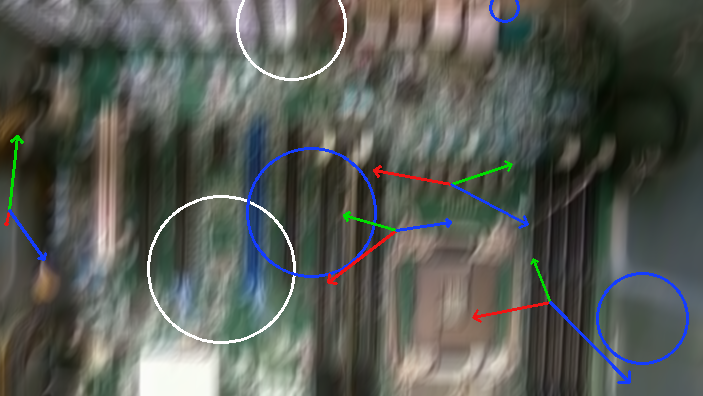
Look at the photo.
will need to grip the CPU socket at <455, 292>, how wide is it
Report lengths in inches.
3.0

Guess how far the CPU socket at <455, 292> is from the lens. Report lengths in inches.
12.0

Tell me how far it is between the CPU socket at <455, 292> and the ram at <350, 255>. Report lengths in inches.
2.5

